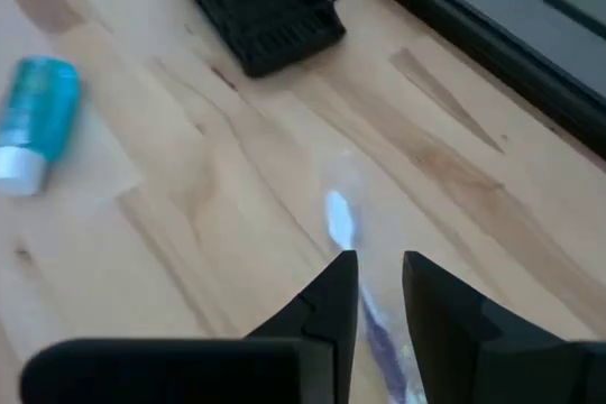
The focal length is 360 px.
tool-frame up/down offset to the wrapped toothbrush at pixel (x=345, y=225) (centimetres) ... 2.9 down
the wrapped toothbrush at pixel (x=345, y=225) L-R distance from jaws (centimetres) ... 1.1 to the left
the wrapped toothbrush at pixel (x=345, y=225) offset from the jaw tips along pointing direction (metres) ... 0.095
